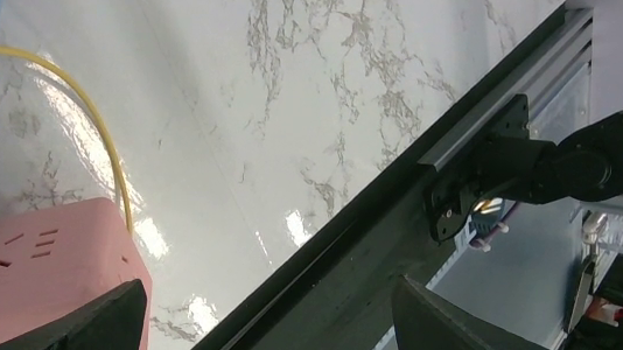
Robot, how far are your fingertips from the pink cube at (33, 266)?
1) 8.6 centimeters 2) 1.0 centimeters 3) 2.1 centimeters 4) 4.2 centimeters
1
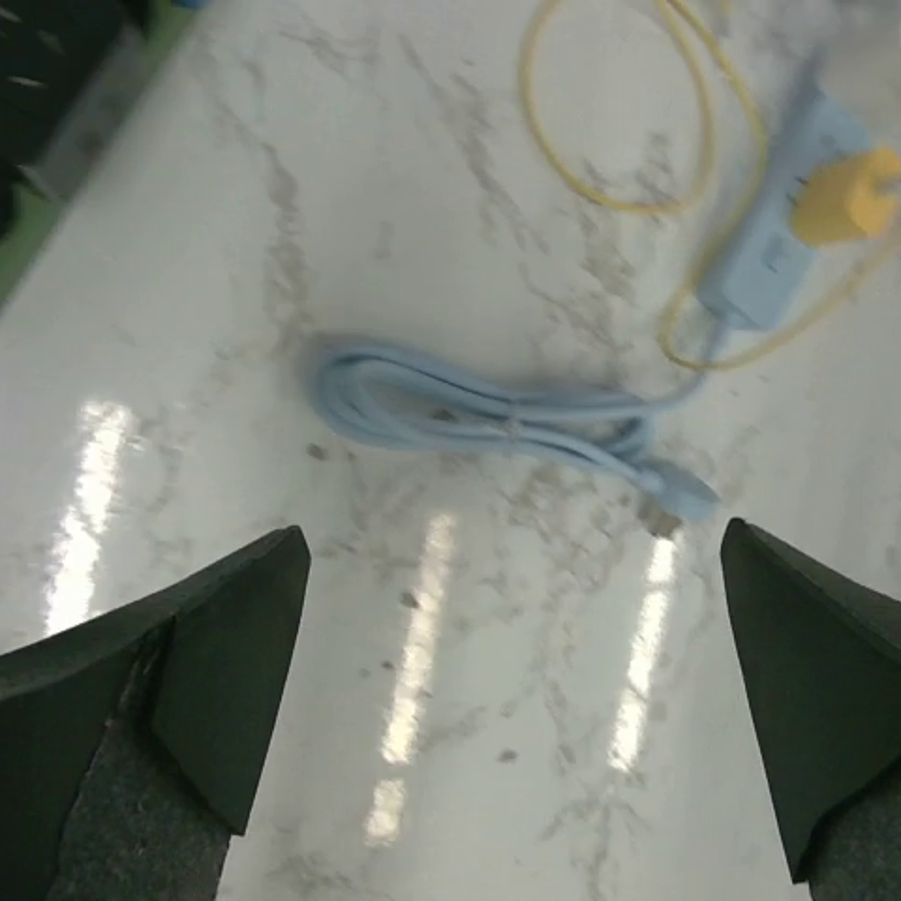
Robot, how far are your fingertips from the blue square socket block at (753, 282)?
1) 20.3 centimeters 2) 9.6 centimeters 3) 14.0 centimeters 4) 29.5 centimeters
4
